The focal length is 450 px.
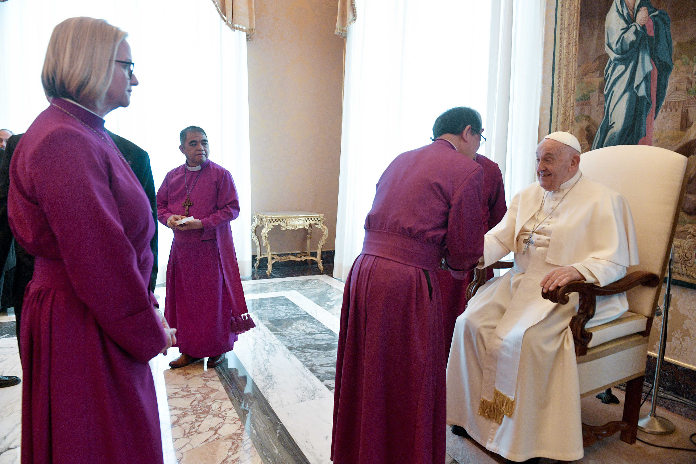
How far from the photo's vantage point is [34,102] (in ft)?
18.3

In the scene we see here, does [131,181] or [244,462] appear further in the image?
[244,462]

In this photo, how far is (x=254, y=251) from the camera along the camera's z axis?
23.7 feet

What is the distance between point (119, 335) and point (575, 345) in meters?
2.00

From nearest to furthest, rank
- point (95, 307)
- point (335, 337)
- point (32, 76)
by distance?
point (95, 307) → point (335, 337) → point (32, 76)

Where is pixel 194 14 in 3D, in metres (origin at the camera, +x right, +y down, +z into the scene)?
(-2.16, -3.07, 6.38)

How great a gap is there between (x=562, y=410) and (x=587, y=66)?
7.81 ft

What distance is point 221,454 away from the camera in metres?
2.35

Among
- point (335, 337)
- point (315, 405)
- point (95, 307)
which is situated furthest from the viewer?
point (335, 337)

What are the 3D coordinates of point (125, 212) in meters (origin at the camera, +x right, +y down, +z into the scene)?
(-0.64, -0.06, 1.31)

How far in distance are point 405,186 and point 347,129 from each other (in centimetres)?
510

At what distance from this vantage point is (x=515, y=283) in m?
2.66

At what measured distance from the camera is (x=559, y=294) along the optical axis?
7.02 feet

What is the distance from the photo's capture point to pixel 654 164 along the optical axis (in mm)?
2525

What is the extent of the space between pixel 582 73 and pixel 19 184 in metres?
3.41

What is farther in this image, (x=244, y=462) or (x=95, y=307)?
(x=244, y=462)

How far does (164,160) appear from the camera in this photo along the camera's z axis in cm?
623

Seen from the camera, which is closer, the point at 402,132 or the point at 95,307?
the point at 95,307

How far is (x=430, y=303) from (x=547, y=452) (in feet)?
3.26

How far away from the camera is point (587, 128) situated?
10.6ft

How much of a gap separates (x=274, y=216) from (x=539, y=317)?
487 centimetres

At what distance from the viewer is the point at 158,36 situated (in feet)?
20.2

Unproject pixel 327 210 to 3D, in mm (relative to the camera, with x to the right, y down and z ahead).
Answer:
(-347, -378, 7789)
